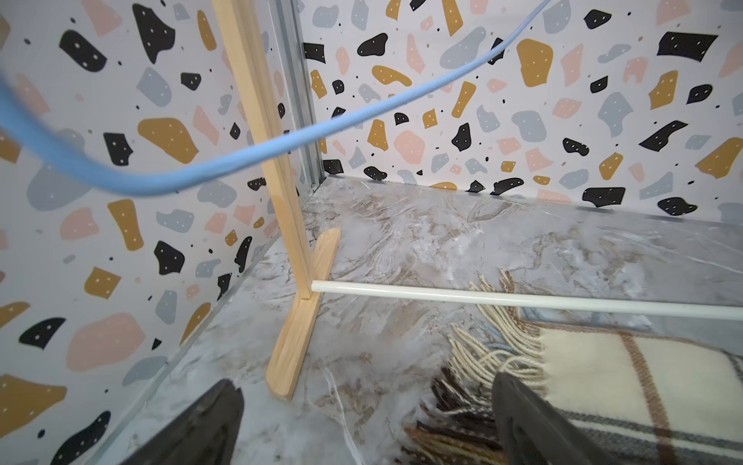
Between the fringe seen at (478, 359) and the scarf seen at (603, 374), which would max() with key set to pixel x return, the fringe seen at (478, 359) or the scarf seen at (603, 374)? The scarf
If my eyes are on the fringe seen at (478, 359) and I'm where the camera is, should I glance left or right to spot the scarf seen at (603, 374)? Right
